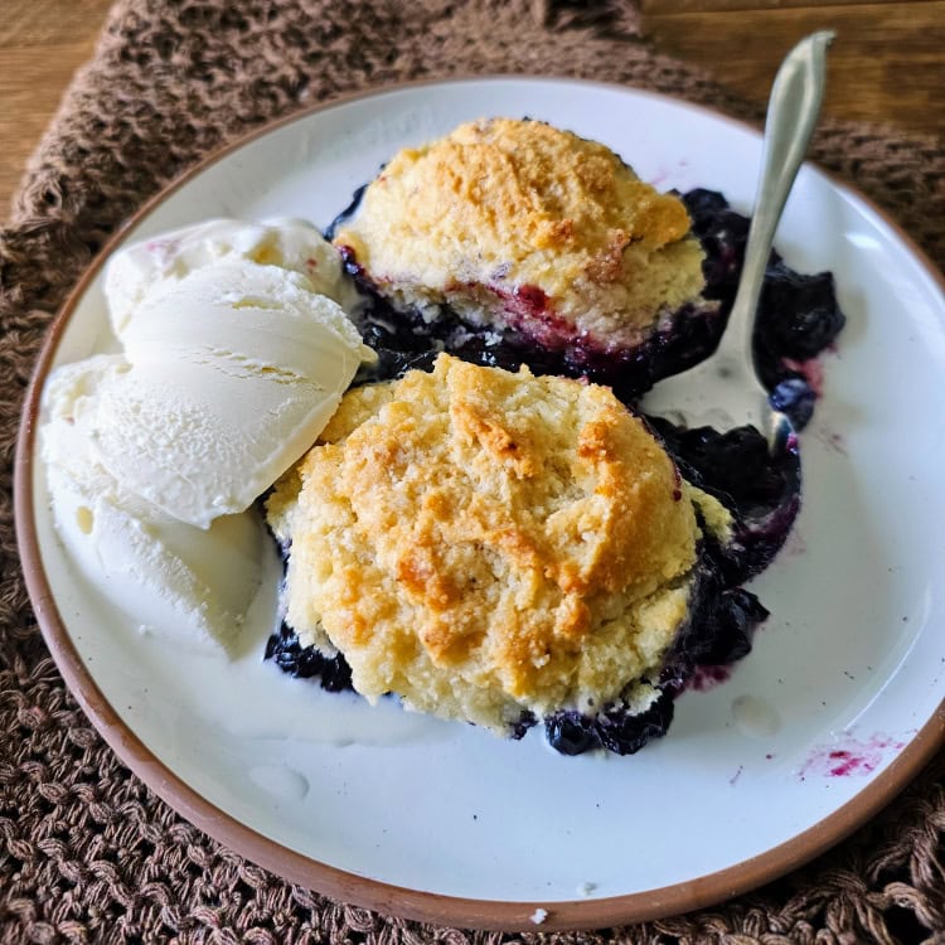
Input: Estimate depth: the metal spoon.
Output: ~333 millimeters
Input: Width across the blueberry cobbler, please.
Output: ~96 millimeters
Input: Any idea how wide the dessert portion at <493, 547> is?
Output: ~90 millimeters
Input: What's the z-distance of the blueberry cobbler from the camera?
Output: ~286 millimeters
